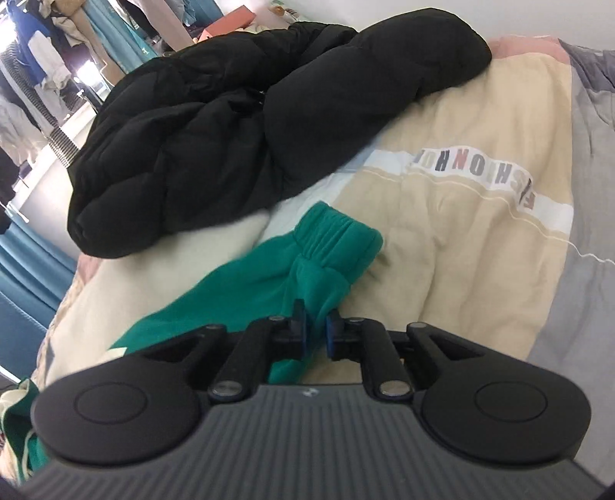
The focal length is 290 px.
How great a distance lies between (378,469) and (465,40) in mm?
362

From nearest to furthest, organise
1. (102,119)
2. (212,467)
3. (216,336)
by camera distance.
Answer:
(212,467), (216,336), (102,119)

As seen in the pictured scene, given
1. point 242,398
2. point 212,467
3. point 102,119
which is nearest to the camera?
point 212,467

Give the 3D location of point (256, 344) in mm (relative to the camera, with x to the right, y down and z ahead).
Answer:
(-16, 31, 78)

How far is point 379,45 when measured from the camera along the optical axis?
24.0 centimetres

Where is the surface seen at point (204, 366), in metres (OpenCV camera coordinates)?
(-0.029, 0.034, 0.068)

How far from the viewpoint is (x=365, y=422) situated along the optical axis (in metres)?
0.046

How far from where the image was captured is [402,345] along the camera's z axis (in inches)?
3.38

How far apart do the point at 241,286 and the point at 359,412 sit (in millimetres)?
158

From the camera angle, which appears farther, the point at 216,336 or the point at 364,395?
the point at 216,336

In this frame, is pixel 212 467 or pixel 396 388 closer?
pixel 212 467

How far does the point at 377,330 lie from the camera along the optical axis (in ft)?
0.292

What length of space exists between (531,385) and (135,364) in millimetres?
99

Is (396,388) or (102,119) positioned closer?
(396,388)

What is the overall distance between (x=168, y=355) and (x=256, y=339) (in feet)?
0.091

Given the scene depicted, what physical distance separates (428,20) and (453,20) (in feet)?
0.107

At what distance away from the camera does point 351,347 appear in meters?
0.094

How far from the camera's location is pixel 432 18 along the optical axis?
0.222 metres

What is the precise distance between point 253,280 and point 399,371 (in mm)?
147

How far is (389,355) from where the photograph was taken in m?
0.071

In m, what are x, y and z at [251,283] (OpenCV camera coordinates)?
(-0.043, 0.030, 0.195)

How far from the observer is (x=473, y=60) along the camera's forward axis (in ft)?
0.772

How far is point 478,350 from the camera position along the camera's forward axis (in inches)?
2.68
